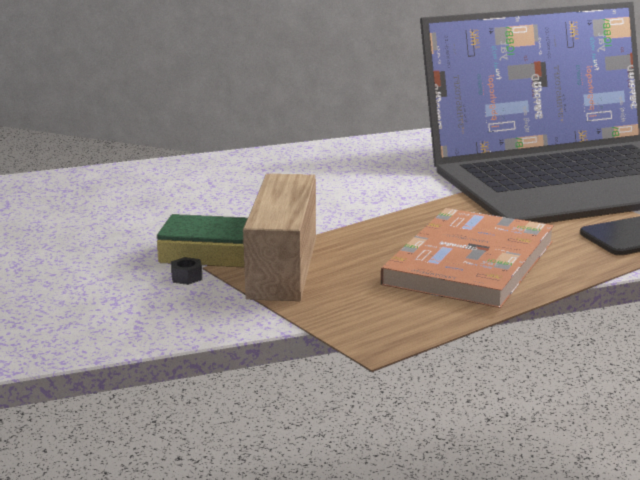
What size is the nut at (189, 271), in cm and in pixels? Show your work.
Real span ~ 3.2 cm
Endpoints: (171, 271), (201, 271)
Span in pixels = 201 - 171 = 30 px
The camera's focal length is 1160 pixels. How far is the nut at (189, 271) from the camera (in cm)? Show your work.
Depth = focal length * real span / span in pixels = 1160 * 3.2 / 30 = 123.7 cm
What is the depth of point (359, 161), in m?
1.604
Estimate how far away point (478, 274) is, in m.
1.194
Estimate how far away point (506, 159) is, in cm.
156.0
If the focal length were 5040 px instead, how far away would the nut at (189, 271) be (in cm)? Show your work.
Depth = focal length * real span / span in pixels = 5040 * 3.2 / 30 = 537.6 cm
